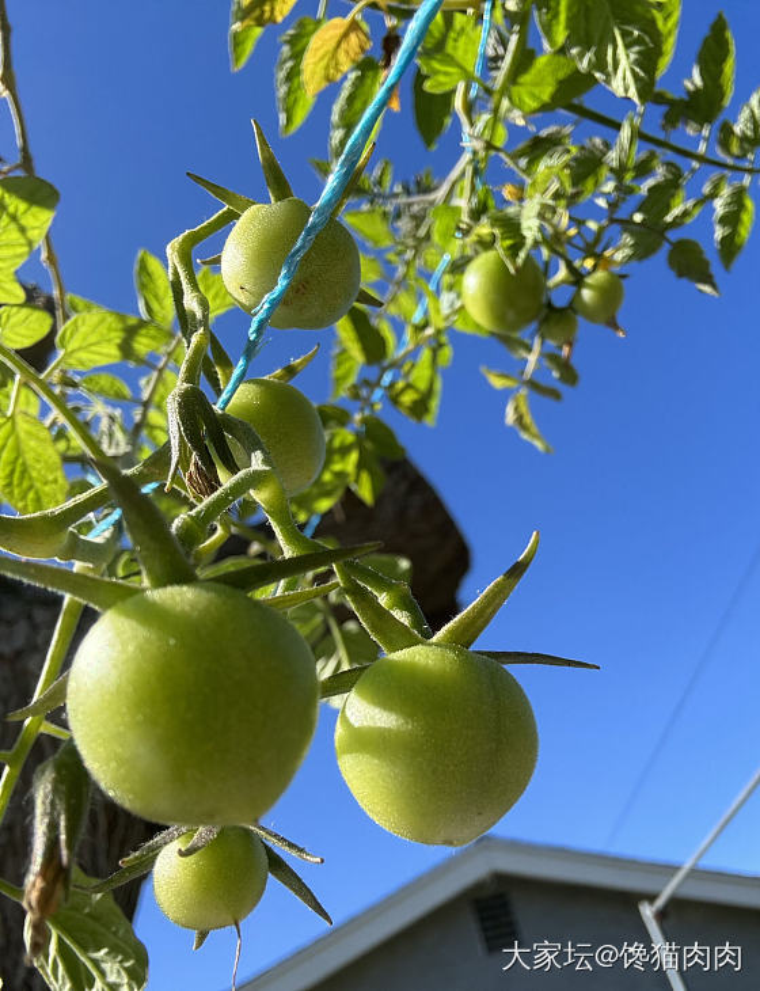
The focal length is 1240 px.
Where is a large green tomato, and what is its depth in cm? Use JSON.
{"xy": [192, 705], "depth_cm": 14.8}
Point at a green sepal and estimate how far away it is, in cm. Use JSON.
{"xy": [148, 532], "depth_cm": 15.3}
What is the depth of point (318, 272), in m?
0.23
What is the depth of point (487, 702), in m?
0.17
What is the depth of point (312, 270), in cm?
22.9
